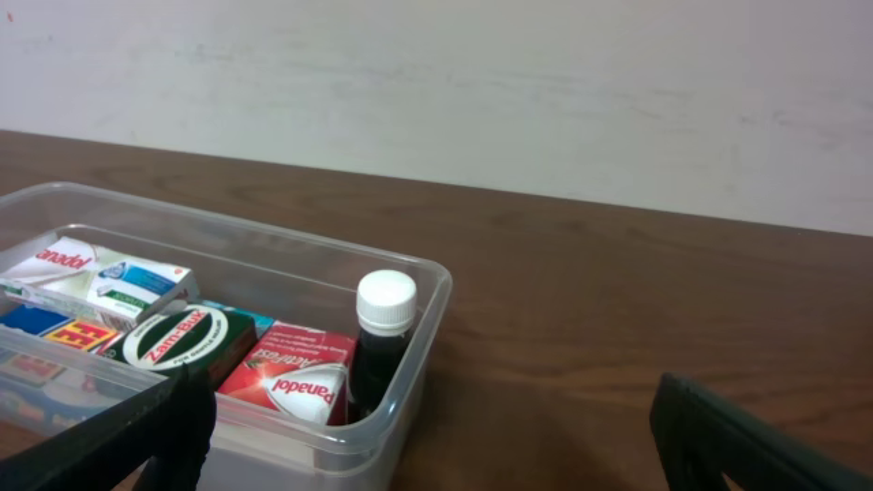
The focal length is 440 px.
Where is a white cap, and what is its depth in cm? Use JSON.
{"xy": [386, 287], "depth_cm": 21.6}
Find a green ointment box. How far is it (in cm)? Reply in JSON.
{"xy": [201, 336], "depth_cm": 26.0}
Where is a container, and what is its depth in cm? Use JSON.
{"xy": [277, 272], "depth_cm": 30.9}
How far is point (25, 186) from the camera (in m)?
0.522
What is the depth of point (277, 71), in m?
0.561
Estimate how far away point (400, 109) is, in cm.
56.0
